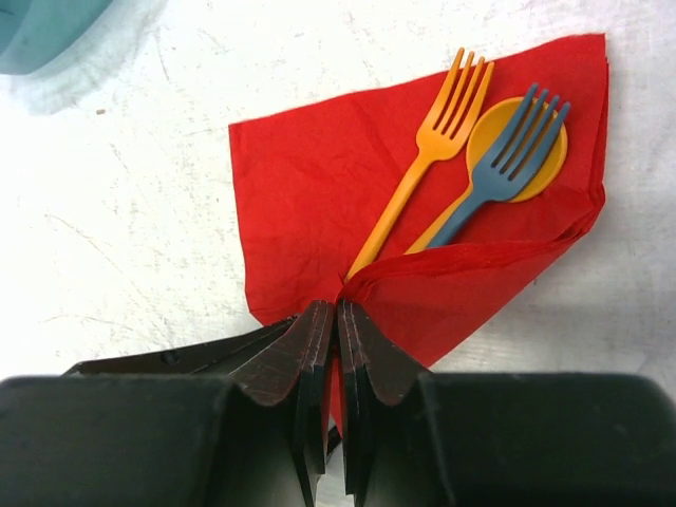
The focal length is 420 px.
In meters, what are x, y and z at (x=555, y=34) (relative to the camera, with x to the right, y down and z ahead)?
(0.092, -0.091, 0.173)

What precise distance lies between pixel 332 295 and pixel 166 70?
0.194 m

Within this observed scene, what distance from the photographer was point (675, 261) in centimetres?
16.2

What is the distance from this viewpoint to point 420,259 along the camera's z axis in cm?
17.2

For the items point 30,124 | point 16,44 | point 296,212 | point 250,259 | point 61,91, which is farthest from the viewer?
point 30,124

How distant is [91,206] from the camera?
1.119ft

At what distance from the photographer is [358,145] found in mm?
218

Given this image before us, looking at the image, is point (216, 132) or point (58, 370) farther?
point (58, 370)

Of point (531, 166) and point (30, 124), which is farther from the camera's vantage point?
point (30, 124)

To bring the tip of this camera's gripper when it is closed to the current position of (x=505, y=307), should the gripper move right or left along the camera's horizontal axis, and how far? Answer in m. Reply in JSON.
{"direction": "right", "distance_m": 0.082}

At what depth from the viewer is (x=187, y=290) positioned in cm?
29.6

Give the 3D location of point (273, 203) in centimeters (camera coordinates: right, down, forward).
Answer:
(-3.8, -2.9, 25.0)

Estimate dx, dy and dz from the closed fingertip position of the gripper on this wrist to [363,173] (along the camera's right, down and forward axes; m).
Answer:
(0.018, -0.060, 0.070)

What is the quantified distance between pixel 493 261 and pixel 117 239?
11.22 inches

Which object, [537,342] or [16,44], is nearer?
[537,342]

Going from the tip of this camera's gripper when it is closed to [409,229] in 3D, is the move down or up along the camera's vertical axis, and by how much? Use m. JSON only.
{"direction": "up", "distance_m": 0.030}

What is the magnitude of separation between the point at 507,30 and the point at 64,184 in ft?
1.178

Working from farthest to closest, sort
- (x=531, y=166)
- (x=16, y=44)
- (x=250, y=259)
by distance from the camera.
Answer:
(x=16, y=44), (x=250, y=259), (x=531, y=166)

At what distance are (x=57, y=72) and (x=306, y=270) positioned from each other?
0.288m

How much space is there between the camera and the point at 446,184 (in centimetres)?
19.9

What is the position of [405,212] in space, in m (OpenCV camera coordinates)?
(0.035, -0.020, 0.210)

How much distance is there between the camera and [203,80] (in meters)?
0.268

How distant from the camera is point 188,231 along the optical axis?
290mm

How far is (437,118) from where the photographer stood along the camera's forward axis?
195mm

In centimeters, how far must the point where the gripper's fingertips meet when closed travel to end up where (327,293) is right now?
8.8

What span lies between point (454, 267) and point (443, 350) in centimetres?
4.4

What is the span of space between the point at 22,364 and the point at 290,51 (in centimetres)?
42.5
